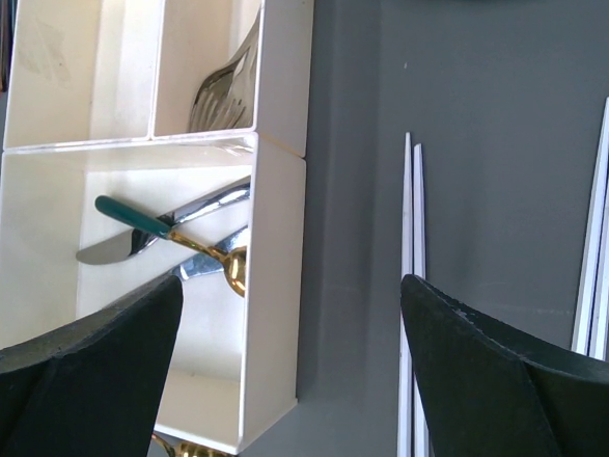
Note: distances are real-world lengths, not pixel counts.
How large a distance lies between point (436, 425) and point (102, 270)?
1.039 feet

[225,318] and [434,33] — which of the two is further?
[225,318]

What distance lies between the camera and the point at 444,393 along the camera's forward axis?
0.353 feet

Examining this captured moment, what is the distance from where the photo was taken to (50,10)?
329 mm

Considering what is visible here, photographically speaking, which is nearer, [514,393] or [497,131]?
[514,393]

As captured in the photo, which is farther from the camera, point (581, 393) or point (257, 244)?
point (257, 244)

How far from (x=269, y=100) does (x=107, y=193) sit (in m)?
0.200

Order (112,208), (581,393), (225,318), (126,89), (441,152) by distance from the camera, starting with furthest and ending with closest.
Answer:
(126,89) > (112,208) > (225,318) > (441,152) > (581,393)

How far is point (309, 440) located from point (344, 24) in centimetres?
28.0

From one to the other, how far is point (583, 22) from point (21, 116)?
1.263 ft

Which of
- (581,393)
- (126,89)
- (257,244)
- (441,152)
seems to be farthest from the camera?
(126,89)

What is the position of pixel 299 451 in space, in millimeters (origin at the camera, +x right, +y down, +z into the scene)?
(-3, 148, 270)

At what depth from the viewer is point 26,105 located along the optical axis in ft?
1.033

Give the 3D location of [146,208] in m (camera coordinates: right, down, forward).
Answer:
(-0.128, -0.016, 0.329)

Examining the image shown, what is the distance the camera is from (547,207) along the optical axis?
0.725ft

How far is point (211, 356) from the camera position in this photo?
0.978ft

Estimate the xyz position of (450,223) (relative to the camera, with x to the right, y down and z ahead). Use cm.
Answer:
(8.6, -0.3, 24.0)

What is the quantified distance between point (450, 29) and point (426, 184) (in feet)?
0.314

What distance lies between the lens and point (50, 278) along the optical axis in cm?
33.6

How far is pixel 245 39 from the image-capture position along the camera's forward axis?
0.280m

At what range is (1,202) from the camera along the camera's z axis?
29.9cm

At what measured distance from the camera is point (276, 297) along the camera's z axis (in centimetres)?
23.9

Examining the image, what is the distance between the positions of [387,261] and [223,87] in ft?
0.527
